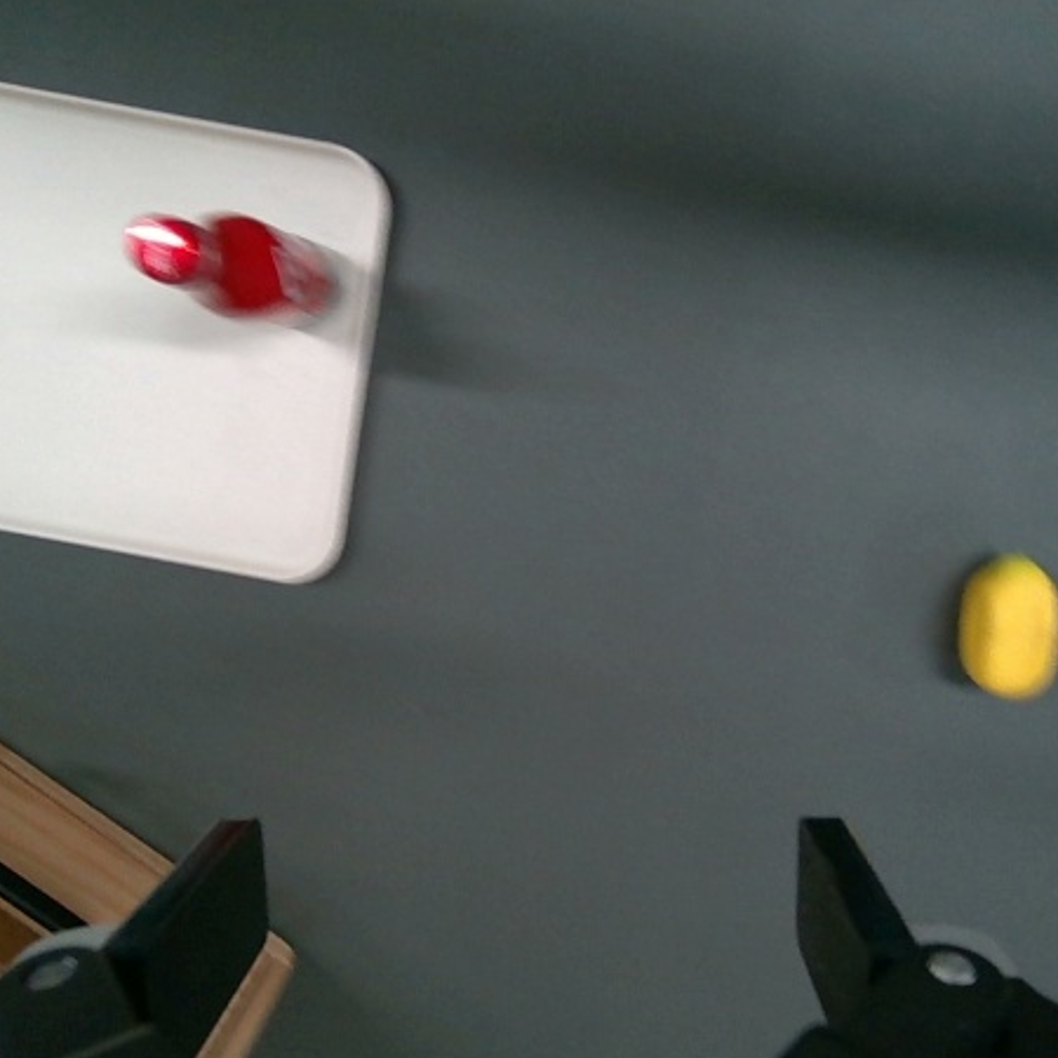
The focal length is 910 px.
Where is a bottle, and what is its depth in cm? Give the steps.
Location: (245, 266)
Endpoints: (220, 310), (239, 216)
Span in pixels = sqrt((239 - 220)**2 + (310 - 216)**2) = 96 px
Actual span ~ 4.5 cm
Depth = focal length * actual span / span in pixels = 910 * 4.5 / 96 = 42.7 cm
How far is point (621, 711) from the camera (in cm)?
59.3
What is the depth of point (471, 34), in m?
0.525
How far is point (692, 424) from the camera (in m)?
0.562
